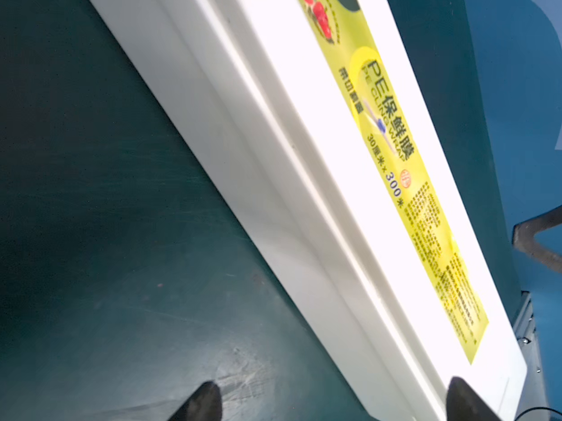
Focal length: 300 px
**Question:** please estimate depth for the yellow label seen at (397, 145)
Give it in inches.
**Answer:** About 5.0 inches.

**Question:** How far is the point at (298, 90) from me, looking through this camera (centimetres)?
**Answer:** Approximately 9.9 centimetres.

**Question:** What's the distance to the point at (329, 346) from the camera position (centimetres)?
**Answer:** Roughly 19.9 centimetres from the viewpoint.

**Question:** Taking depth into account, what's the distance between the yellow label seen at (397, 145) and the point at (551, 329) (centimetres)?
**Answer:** roughly 58.8 centimetres

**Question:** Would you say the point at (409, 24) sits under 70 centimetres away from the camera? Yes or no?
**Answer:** Yes

